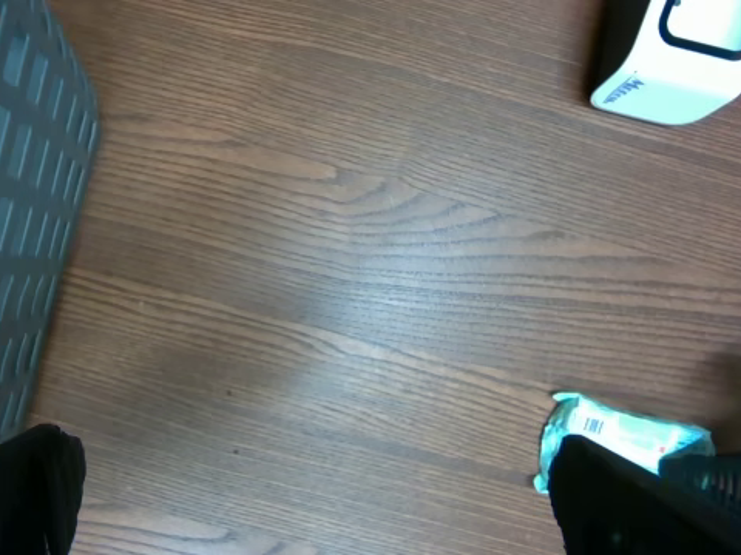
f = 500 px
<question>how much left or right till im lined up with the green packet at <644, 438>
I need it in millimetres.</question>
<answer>260 millimetres to the right, approximately.</answer>
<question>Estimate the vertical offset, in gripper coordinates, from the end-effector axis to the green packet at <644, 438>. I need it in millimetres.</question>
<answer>Go 211 millimetres down.</answer>
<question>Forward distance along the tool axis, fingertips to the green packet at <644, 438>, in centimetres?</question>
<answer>22.4 centimetres more.</answer>
